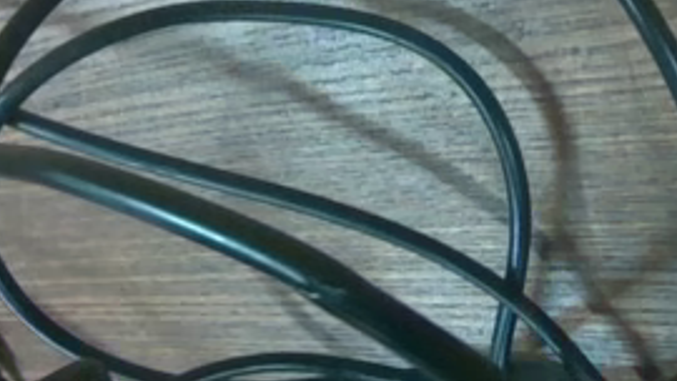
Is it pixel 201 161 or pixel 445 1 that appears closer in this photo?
pixel 445 1

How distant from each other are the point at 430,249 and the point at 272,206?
0.04 m

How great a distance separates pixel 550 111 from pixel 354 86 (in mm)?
37

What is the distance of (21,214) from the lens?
21.4 cm

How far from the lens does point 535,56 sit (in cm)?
12.4

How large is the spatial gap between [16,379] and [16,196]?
0.05m

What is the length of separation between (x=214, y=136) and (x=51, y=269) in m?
0.07

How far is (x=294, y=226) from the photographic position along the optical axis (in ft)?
0.54

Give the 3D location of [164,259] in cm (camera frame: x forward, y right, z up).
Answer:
(19.0, -3.6, -1.4)

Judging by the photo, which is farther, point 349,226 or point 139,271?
point 139,271

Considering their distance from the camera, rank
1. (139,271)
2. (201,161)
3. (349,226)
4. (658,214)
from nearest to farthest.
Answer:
(658,214) < (349,226) < (201,161) < (139,271)

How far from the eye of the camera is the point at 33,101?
0.20m

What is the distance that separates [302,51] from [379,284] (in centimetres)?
4.5

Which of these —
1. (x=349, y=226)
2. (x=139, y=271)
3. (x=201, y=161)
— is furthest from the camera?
(x=139, y=271)

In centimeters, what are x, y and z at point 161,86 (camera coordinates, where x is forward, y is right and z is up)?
(17.4, -3.4, 2.1)

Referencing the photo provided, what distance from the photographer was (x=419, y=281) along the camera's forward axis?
151mm

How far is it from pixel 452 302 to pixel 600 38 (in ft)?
0.18

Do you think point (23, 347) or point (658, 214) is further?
point (23, 347)

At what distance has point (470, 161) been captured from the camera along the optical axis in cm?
13.7

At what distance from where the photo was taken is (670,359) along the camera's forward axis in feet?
0.41

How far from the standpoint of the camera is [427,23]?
13.3cm

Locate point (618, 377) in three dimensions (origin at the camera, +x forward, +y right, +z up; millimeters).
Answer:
(133, 47, -31)

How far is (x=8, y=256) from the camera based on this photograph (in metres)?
0.22
